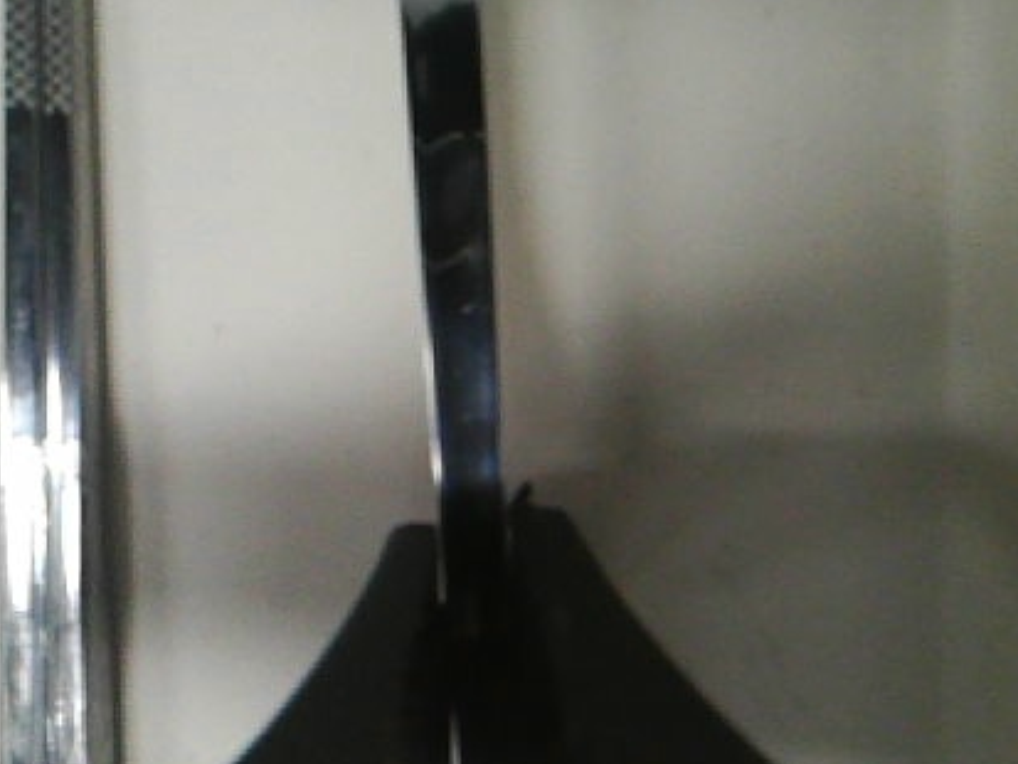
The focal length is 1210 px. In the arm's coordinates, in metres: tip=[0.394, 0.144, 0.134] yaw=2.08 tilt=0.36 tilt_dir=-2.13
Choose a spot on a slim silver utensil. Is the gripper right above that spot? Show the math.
Slim silver utensil: at (60, 713)
Where the gripper would land: (514, 571)
Error right in the image ≈ -0.052 m
Error up in the image ≈ -0.017 m
Image right, in the arm's axes = (cos(yaw), sin(yaw)) = (cos(2.08), sin(2.08)) = (-0.487, 0.873)
Image up, in the arm's axes = (-sin(yaw), cos(yaw)) = (-0.873, -0.487)
Move = error right * image right + error up * image up = -0.052 * (-0.487, 0.873) + (-0.017) * (-0.873, -0.487) = (0.040, -0.037) m
New position = tip + move = (0.394, 0.144) + (0.040, -0.037) = (0.434, 0.107) m
Distance to move = sqrt(0.040^2 + (-0.037)^2) = 0.054 m
Lined up (within 0.02 m)? 0.054 >= 0.02, so no
